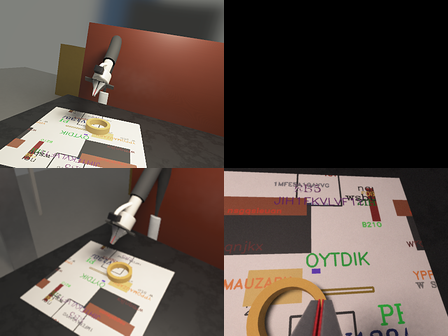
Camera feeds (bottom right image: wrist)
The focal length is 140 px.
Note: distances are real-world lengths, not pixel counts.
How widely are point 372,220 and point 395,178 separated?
0.147 meters

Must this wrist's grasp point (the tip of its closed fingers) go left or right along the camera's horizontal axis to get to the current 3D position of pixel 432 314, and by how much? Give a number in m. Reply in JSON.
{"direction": "right", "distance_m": 0.160}

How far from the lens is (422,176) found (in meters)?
0.368

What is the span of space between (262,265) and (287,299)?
0.226ft

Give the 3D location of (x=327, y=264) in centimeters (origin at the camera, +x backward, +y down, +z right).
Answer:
(-24.3, 2.0, -1.4)

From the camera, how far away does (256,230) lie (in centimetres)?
25.5

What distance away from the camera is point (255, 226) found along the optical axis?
0.259 m

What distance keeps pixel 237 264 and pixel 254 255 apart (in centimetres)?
2.8

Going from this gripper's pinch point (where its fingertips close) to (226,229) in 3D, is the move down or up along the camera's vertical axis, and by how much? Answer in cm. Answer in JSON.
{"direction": "up", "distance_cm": 7.1}

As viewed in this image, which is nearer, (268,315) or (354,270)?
(268,315)

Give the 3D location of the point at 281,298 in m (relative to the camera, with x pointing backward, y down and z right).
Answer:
(-0.214, 0.069, -0.081)

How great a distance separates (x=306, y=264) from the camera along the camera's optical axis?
0.785ft

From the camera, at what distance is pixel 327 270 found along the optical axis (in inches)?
9.40

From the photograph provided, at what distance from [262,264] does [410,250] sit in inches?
10.30

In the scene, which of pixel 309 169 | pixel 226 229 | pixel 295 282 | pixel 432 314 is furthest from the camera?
pixel 309 169

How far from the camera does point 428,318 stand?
224 mm

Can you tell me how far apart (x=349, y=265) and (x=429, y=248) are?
16.4 centimetres

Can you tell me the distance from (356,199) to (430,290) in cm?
22.1

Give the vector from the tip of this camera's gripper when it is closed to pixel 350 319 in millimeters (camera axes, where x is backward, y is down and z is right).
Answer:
(-126, 68, 30)

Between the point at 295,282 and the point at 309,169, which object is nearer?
the point at 295,282

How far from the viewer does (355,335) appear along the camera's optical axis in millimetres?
204

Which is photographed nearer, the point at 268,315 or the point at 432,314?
the point at 268,315

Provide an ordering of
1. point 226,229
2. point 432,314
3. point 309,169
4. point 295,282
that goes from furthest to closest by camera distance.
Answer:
point 309,169 > point 226,229 > point 432,314 > point 295,282

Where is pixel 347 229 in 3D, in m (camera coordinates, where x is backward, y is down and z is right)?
(-0.276, -0.044, 0.022)

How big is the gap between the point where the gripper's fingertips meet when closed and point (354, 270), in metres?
0.163

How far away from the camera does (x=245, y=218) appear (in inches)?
10.35

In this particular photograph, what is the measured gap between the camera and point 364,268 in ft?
0.811
